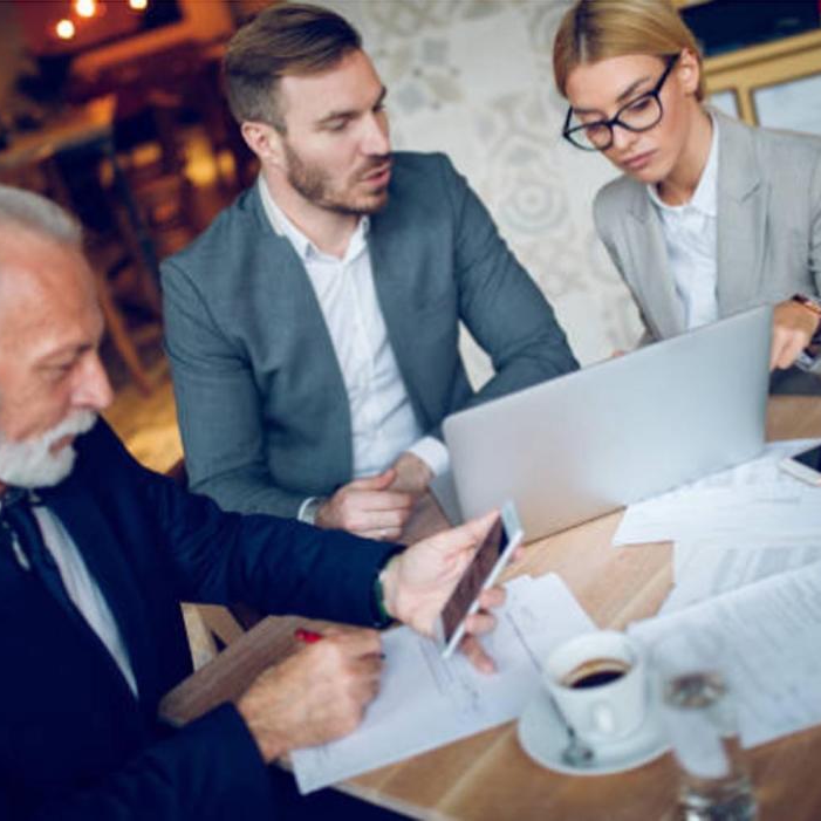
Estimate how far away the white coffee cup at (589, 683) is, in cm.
93.1
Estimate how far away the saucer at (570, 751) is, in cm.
93.1
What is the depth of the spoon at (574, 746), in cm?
93.6
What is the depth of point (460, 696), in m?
1.094
